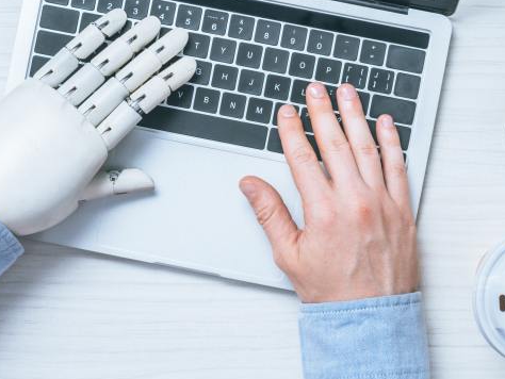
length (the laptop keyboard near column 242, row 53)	270 millimeters
